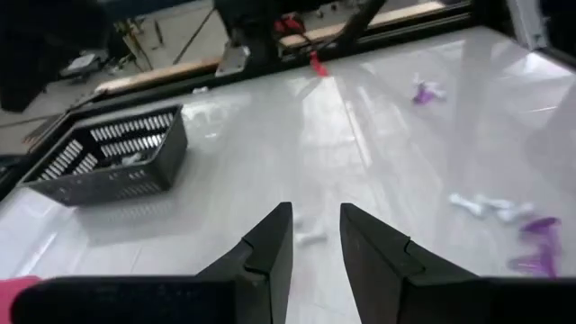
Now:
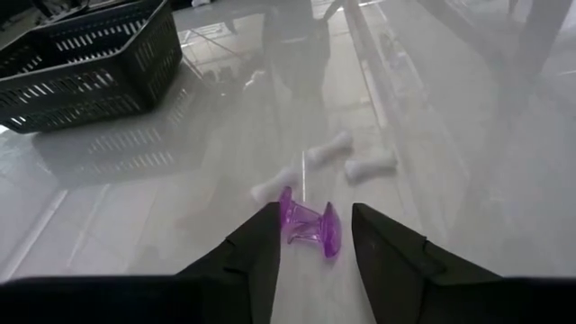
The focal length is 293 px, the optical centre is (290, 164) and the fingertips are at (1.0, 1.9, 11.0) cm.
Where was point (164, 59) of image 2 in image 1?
[177, 150]
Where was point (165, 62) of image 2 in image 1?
[177, 152]
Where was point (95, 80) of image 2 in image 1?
[131, 175]
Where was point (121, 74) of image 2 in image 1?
[151, 170]
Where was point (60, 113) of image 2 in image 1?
[100, 195]
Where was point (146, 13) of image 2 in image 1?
[163, 115]
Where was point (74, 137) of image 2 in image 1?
[108, 209]
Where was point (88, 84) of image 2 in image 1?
[126, 177]
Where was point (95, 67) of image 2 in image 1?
[134, 168]
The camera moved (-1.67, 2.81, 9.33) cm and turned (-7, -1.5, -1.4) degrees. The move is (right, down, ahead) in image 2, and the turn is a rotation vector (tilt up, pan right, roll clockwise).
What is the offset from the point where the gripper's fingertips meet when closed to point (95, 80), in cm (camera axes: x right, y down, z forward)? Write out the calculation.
Same point in image 1: (131, 175)
Lens distortion: small
Without the rotation = (131, 175) rotated by (7, 1.5, 1.4) degrees = (140, 135)
Shift in y = 135 − 80 = 55 px
Pixels from centre = 135 − 164 = -29 px
Depth = (focal length × move down − pixels from centre × move ahead) / shift = (293 × 2.81 − (-29) × 9.33) / 55 = (823.33 − (-270.57)) / 55 = 1093.9 / 55 = 19.9 cm
Right of the camera ≈ -13.5 cm
Down from the camera ≈ -5.8 cm
From the fingertips = (right, down, depth) − fingertips = (-13.5, -5.8, 19.9) − (1.0, 1.9, 11.0) = (-14.5, -7.7, 8.9) cm
Is that point where the fingertips would close? no
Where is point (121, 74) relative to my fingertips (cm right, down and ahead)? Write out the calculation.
Same point in image 1: (151, 170)
Lens distortion: small
Without the rotation = (151, 170) rotated by (7, 1.5, 1.4) degrees = (160, 131)
Shift in y = 131 − 74 = 57 px
Pixels from centre = 131 − 164 = -33 px
Depth = (focal length × move down − pixels from centre × move ahead) / shift = (293 × 2.81 − (-33) × 9.33) / 57 = (823.33 − (-307.89)) / 57 = 1131.22 / 57 = 19.8 cm
Right of the camera ≈ -11.6 cm
Down from the camera ≈ -6.2 cm
From the fingertips = (right, down, depth) − fingertips = (-11.6, -6.2, 19.8) − (1.0, 1.9, 11.0) = (-12.6, -8.1, 8.8) cm
Is that point where the fingertips would close? no
